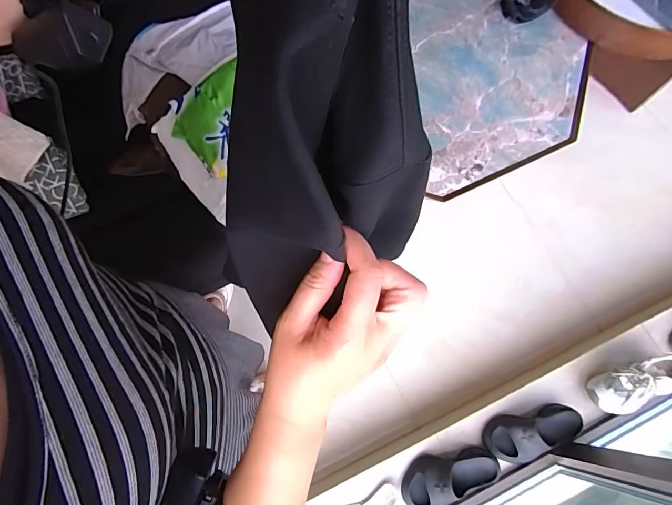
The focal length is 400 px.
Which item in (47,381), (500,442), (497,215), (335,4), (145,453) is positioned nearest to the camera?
(335,4)

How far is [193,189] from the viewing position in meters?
0.801

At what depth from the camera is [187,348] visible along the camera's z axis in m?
0.405

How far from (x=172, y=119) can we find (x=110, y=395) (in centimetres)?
69.5

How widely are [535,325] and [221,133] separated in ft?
4.203

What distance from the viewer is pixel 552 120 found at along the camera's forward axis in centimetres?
142.5

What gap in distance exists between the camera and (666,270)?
1.707 metres

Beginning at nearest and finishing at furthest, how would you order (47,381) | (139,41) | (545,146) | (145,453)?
(47,381), (145,453), (139,41), (545,146)

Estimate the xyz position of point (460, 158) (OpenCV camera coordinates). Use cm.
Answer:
(38.8, -29.2, 134.2)

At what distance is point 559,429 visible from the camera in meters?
1.112

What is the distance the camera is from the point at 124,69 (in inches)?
36.57

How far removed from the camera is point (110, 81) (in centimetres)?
103.2

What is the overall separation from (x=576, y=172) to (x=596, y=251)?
0.318 m

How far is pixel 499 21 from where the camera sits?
5.090ft

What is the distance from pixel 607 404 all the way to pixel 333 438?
0.801 m

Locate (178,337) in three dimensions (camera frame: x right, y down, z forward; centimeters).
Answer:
(-16.5, 8.9, 40.2)

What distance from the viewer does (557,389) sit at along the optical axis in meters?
1.226

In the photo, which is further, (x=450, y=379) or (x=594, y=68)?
(x=594, y=68)

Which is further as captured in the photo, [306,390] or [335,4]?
[306,390]

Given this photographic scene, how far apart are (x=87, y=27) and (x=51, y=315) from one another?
186 mm

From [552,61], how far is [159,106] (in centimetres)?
134.8

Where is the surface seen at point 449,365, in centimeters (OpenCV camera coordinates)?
(39.5, 40.3, 143.3)

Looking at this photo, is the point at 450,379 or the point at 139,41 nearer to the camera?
the point at 139,41
